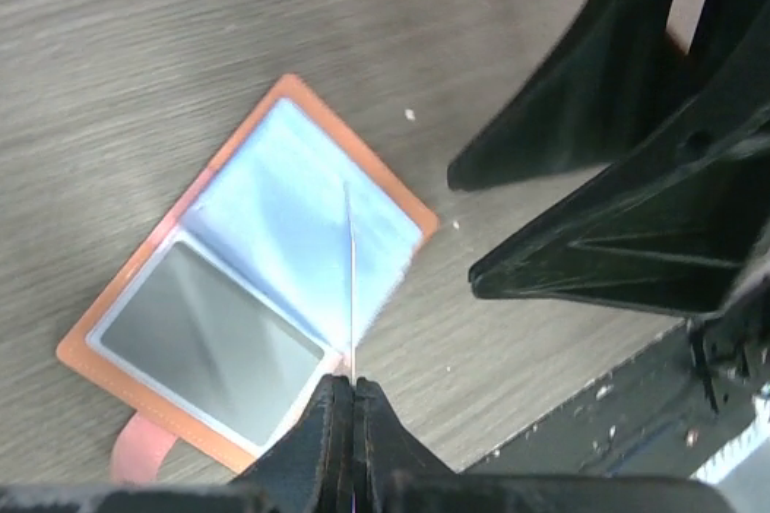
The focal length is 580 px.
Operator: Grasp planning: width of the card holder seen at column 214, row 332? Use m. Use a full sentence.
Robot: The span of the card holder seen at column 214, row 332 from edge to edge is 0.101 m.
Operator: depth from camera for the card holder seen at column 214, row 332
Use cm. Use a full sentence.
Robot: Looking through the camera, the card holder seen at column 214, row 332 is about 24.7 cm away.
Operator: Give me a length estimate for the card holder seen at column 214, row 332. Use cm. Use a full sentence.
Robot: Tip to tip, the card holder seen at column 214, row 332 measures about 15.8 cm.
